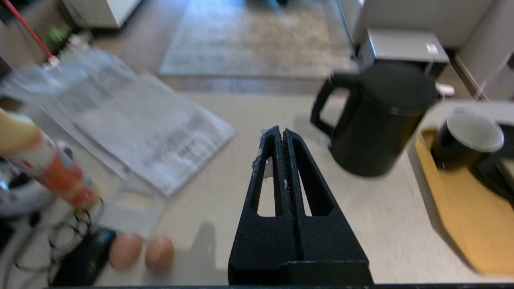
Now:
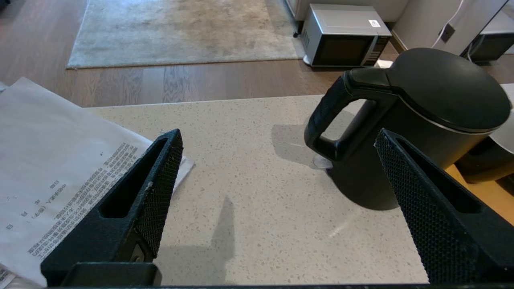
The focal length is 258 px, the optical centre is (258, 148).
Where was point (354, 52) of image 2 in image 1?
hidden
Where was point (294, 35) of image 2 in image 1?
[351, 57]
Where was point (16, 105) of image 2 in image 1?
[141, 87]
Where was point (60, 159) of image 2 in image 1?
[160, 119]
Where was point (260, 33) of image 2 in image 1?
[318, 55]
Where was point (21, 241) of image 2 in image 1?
[137, 158]
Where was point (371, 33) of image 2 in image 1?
[426, 59]
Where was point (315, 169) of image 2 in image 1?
[320, 147]
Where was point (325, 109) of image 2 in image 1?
[319, 97]
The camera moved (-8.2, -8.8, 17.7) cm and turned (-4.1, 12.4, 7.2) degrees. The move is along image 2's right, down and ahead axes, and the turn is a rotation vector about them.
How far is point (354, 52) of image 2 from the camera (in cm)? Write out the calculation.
Match in image 1: hidden, so can't triangulate
Depth ≈ 169.5 cm
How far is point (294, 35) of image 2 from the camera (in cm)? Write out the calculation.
Match in image 1: (351, 57)
Lens distortion: small
Without the rotation = (351, 57) rotated by (4.1, -12.4, -7.2) degrees = (281, 33)
Disparity in x = 281 - 294 = -13 px
Pixels from centre = 281 - 258 = 23 px
Depth = (focal length · move right - pixels from centre · move ahead) / disparity = (258 · (-8.2) - 23 · 17.7) / (-13) = (-2115.6 - 407.1) / (-13) = -2522.7 / (-13) = 194.1 cm
